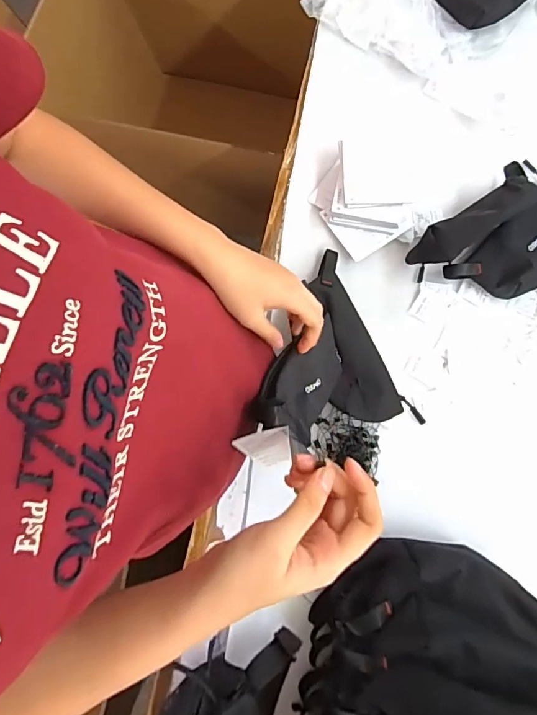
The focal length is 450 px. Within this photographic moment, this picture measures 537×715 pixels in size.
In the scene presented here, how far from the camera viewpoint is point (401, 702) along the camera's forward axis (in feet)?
1.51

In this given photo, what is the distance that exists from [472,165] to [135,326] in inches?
21.61

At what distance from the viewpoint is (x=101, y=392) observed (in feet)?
0.79

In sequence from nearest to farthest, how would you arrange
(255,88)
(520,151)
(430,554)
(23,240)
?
(23,240)
(430,554)
(520,151)
(255,88)

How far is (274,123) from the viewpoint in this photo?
1376 mm

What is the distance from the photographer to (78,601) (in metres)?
0.27

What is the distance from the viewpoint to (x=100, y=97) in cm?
103.7

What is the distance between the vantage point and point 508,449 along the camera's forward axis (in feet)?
1.89

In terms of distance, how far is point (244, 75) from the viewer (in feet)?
4.06

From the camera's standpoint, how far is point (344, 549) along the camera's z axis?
32.2 centimetres

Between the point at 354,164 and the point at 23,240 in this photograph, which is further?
the point at 354,164

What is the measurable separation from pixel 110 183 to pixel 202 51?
1131 millimetres

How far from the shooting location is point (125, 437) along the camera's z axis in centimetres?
28.4

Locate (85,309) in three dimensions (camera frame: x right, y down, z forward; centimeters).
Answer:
(-8.7, -2.8, 22.2)

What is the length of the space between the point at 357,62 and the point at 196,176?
15.11 inches

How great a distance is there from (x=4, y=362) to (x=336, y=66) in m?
0.64

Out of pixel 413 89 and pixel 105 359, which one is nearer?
pixel 105 359

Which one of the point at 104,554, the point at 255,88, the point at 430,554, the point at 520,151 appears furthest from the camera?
the point at 255,88

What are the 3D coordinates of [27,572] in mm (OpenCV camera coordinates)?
(-102, 84, 227)

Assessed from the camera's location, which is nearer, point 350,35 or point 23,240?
point 23,240

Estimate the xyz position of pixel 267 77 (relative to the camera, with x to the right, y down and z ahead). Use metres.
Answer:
(-0.004, -0.881, 1.222)

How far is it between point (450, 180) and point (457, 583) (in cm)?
47.5

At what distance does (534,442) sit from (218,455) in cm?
41.7
